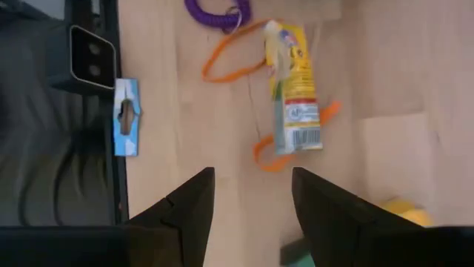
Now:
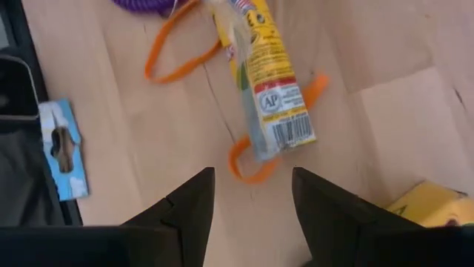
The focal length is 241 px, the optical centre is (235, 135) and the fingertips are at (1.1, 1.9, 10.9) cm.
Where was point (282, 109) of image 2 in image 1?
[302, 120]
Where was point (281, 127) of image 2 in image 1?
[299, 133]
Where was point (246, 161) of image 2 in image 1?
[266, 153]
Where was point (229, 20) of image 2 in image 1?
[276, 48]
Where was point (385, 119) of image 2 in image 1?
[379, 144]
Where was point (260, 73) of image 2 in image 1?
[291, 91]
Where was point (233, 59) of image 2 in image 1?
[273, 77]
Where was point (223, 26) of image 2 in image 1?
[270, 51]
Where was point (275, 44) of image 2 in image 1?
[307, 73]
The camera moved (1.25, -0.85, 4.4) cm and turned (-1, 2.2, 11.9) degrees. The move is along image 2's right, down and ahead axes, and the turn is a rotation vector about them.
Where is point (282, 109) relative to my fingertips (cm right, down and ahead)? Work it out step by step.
Match in image 1: (302, 120)
Lens distortion: small
Corrected for the turn = (302, 120) rotated by (1, -2.2, -11.9) degrees = (287, 104)
Parallax in x = 287 - 282 = 5 px, too small to triangulate
Depth by eye ~ 11.7 cm
Right of the camera = (x - centre x) * depth / focal length = (282 - 235) * 11.7 / 241 = 2.3 cm
Down from the camera = (y - centre y) * depth / focal length = (109 - 135) * 11.7 / 241 = -1.3 cm
Offset = (right, down, depth) - fingertips = (2.3, -1.3, 11.7) - (1.1, 1.9, 10.9) = (1.2, -3.2, 0.8) cm
Between the fingers? no
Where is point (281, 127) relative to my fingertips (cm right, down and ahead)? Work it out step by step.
Match in image 1: (299, 133)
Lens distortion: small, but the point shifts too little to triangulate reliably
Depth by eye ~ 11.6 cm
Right of the camera = (x - centre x) * depth / focal length = (281 - 235) * 11.6 / 241 = 2.2 cm
Down from the camera = (y - centre y) * depth / focal length = (127 - 135) * 11.6 / 241 = -0.4 cm
Offset = (right, down, depth) - fingertips = (2.2, -0.4, 11.6) - (1.1, 1.9, 10.9) = (1.1, -2.3, 0.7) cm
Between the fingers? no
